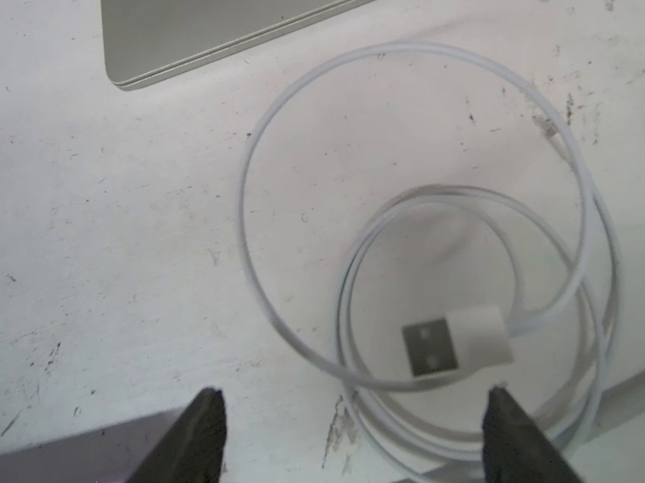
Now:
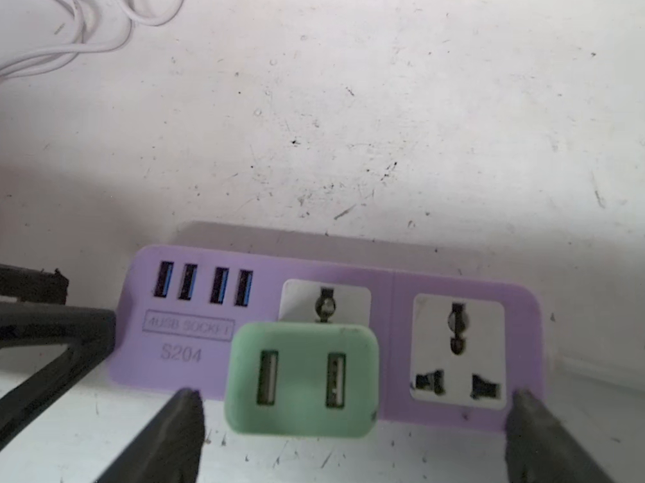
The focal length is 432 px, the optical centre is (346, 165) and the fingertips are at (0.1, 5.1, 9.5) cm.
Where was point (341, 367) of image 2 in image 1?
out of view
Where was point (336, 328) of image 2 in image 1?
out of view
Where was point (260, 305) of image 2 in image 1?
out of view
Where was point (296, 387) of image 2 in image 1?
out of view
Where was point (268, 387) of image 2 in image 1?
out of view
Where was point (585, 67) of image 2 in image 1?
[241, 153]
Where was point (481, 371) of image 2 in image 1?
out of view
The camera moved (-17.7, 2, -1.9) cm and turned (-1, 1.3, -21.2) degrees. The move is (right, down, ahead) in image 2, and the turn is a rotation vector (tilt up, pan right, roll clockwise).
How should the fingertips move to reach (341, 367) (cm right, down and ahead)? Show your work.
In image 1: out of view, so can't triangulate
Depth ~ 11.7 cm
Right of the camera ~ -0.2 cm
Down from the camera ~ 5.1 cm
Offset = (right, down, depth) - fingertips = (-0.2, 5.1, 11.7) - (0.1, 5.1, 9.5) = (-0.3, 0.0, 2.2) cm
Between the fingers? no
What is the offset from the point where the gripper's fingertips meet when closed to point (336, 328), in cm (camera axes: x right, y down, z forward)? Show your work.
In image 1: out of view, so can't triangulate
Depth ~ 11.9 cm
Right of the camera ~ -0.3 cm
Down from the camera ~ 4.2 cm
Offset = (right, down, depth) - fingertips = (-0.3, 4.2, 11.9) - (0.1, 5.1, 9.5) = (-0.4, -0.9, 2.4) cm
Between the fingers? no
